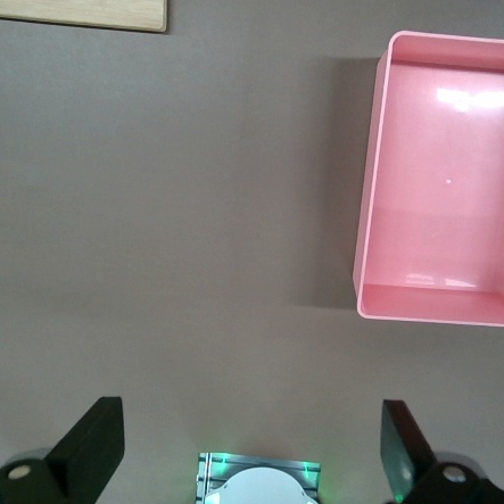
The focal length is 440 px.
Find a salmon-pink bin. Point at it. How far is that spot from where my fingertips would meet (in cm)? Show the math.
Where the fingertips would meet: pixel (257, 410), depth ≈ 16.4 cm
Salmon-pink bin: pixel (484, 127), depth ≈ 57.2 cm
Forward = object depth - fingertip depth = 57.2 - 16.4 = 40.8 cm
Right of the fingertips ≈ 26.9 cm
Down from the fingertips ≈ -21.9 cm
Distance = √(forward² + right² + down²) = √(40.8² + 26.9² + (-21.9)²) = 53.6 cm
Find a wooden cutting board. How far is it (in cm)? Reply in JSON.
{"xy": [130, 2], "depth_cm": 52.7}
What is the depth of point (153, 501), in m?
0.720
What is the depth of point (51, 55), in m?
0.547
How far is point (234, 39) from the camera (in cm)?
54.4
